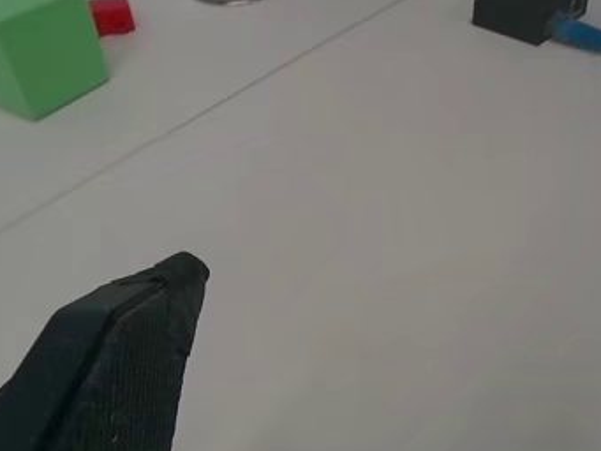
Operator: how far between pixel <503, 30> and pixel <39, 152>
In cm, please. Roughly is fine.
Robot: around 27 cm
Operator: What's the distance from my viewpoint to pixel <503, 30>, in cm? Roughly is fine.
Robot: around 41 cm
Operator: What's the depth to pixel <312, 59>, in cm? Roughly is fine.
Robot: around 41 cm
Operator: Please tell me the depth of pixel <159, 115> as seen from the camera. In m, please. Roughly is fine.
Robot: around 0.37 m
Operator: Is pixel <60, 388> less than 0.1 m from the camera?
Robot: yes
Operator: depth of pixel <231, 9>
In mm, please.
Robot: around 468 mm
